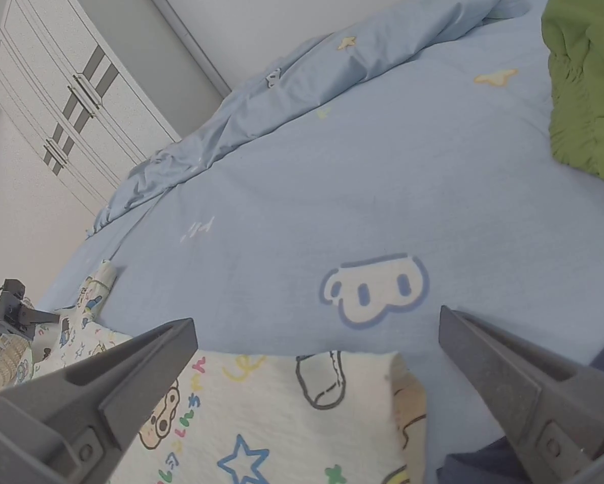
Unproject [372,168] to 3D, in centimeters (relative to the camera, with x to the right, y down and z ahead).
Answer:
(5.2, -5.3, 18.3)

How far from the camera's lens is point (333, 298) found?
0.436ft

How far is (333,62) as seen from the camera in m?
0.349

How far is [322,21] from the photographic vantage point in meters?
1.032

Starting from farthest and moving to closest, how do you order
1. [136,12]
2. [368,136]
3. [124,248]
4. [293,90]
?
[136,12], [124,248], [293,90], [368,136]

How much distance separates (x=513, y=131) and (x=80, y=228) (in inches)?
126.93

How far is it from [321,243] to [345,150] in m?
0.106

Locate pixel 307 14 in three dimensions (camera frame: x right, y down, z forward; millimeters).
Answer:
(20, -1133, 1019)

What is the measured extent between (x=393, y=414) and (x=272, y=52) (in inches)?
62.48

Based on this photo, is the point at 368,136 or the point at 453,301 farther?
the point at 368,136

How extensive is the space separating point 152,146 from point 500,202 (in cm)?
154.5

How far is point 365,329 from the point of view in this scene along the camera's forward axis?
11.2 cm

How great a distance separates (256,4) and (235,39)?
24.2 cm

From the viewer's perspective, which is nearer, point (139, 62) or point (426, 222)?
point (426, 222)

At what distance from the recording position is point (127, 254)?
0.414 m

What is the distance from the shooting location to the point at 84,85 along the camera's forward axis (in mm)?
1013

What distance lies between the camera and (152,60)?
103.8 cm

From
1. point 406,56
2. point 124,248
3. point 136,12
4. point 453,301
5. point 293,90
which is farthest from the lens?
point 136,12

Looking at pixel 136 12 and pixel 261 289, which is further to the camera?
pixel 136 12

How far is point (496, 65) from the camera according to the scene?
0.169 meters

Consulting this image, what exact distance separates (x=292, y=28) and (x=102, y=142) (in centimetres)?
131.5

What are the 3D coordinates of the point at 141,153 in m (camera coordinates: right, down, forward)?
(-0.927, -0.472, 1.307)

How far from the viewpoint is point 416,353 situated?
9.3 centimetres
